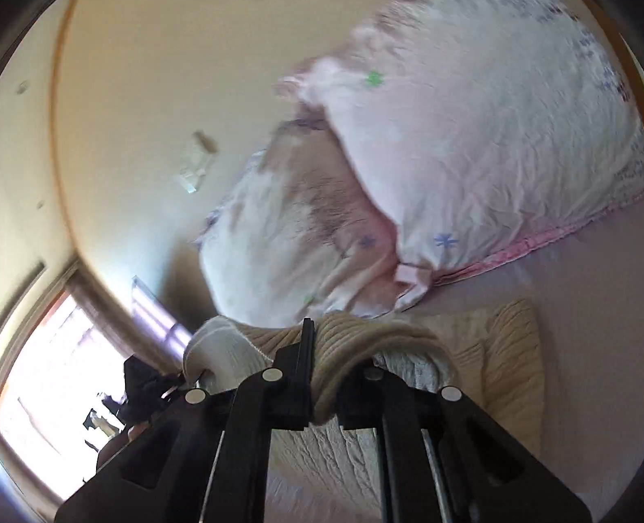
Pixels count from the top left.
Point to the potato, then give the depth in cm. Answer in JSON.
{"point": null, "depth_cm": null}
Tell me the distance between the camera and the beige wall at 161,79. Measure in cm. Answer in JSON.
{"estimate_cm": 41.9}
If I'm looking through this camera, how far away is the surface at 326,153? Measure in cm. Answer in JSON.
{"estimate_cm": 33.8}
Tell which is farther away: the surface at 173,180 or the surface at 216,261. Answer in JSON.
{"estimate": "surface at 173,180"}
